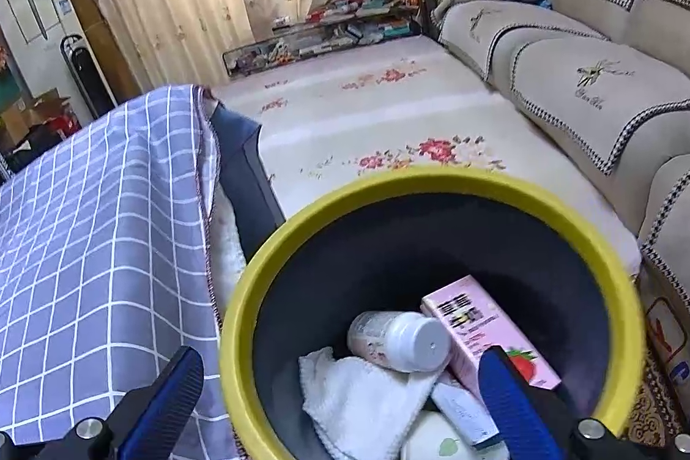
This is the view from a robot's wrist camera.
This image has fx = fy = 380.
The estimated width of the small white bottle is 45 millimeters.
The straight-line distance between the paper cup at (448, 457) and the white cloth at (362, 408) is 71 millimeters.
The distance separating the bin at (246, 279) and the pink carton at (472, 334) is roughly 164 millimeters.
